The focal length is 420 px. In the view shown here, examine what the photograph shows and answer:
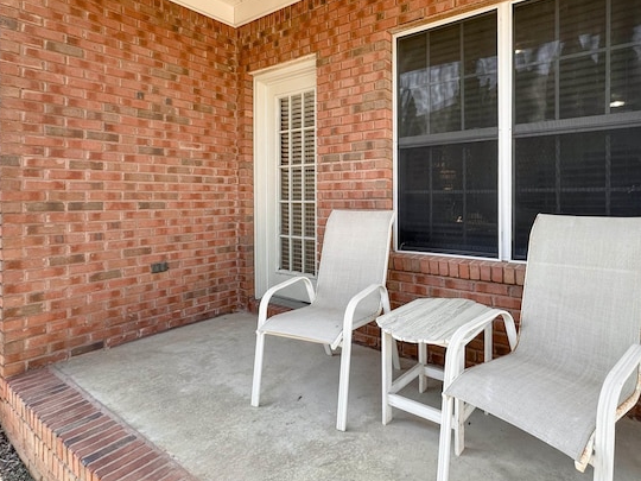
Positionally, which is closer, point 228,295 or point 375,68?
point 375,68

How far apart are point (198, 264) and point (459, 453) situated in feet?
9.16

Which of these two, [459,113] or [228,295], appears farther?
[228,295]

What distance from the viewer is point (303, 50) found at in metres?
3.56

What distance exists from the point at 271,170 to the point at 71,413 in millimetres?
2631

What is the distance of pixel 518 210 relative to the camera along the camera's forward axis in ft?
8.53

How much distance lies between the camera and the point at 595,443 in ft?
4.12

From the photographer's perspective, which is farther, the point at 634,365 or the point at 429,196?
the point at 429,196

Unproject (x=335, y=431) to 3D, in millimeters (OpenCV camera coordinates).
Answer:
(74, 936, 2064)

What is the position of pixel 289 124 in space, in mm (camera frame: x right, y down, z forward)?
(-299, -1116, 4026)

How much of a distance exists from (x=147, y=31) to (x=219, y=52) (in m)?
0.71

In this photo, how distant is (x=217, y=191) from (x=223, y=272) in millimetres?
785

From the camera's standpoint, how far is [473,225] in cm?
278

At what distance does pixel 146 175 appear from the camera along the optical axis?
3461 mm

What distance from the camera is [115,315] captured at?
331cm

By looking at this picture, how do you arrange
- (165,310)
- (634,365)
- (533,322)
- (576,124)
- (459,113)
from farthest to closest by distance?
(165,310) → (459,113) → (576,124) → (533,322) → (634,365)

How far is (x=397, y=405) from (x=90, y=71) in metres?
3.06

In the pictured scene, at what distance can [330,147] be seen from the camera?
11.1 ft

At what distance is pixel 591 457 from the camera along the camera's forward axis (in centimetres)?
127

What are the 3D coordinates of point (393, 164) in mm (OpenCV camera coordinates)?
(548, -569, 3128)

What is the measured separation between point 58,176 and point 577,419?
3.26m

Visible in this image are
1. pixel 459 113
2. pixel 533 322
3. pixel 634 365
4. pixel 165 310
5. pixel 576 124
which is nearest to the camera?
pixel 634 365

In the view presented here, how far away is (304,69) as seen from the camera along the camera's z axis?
3749 mm
